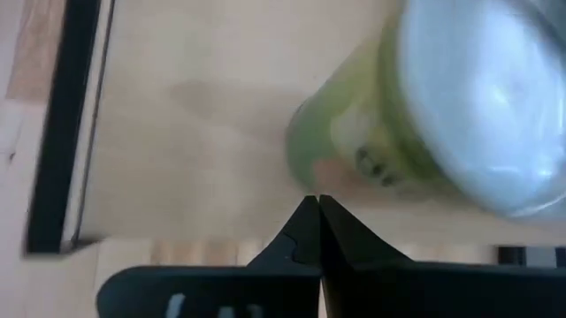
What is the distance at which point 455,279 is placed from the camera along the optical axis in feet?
0.11

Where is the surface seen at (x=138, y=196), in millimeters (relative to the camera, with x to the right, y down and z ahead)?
(-54, 13, 105)

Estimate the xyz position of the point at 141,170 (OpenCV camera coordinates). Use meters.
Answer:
(-0.054, 0.004, 0.107)

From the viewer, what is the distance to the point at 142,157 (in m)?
0.11

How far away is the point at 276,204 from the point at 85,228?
0.229 ft

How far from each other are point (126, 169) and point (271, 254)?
7.3cm

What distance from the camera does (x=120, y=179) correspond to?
105mm

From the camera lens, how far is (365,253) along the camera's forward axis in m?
0.06

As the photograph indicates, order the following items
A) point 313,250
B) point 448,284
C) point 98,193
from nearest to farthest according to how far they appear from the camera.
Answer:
point 448,284, point 313,250, point 98,193

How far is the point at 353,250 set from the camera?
0.07 m

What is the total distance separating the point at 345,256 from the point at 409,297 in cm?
2.6

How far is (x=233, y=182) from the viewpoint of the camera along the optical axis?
0.375 feet

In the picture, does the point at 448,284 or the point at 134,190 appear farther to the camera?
the point at 134,190

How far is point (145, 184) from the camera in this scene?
0.349ft

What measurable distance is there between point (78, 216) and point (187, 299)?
3.63 inches

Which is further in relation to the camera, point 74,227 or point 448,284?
point 74,227

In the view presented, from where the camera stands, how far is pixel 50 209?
0.10 m
